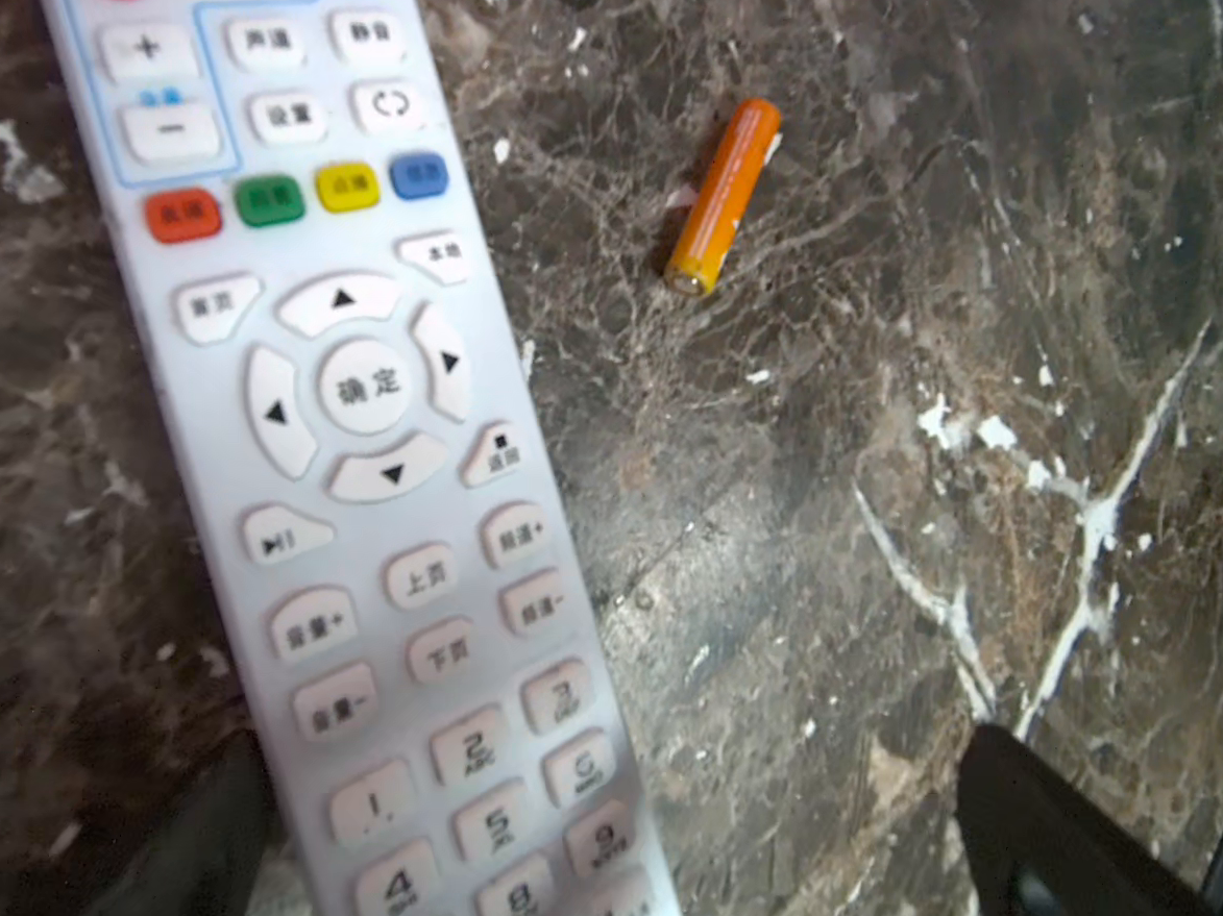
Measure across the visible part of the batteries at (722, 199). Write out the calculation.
Physical span: about 4.4 cm
Opposite edges: (682, 290), (767, 101)
Span in pixels = sqrt((767 - 682)^2 + (290 - 101)^2) = 207 px
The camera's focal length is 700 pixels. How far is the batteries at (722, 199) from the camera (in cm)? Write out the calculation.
Distance from the camera = focal length * physical span / span in pixels = 700 * 4.4 / 207 = 14.9 cm
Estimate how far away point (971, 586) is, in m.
0.183
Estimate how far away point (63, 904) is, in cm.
6.5
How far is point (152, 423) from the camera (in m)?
0.106
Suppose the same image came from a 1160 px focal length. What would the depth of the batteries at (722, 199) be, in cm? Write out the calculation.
Distance from the camera = focal length * physical span / span in pixels = 1160 * 4.4 / 207 = 24.7 cm
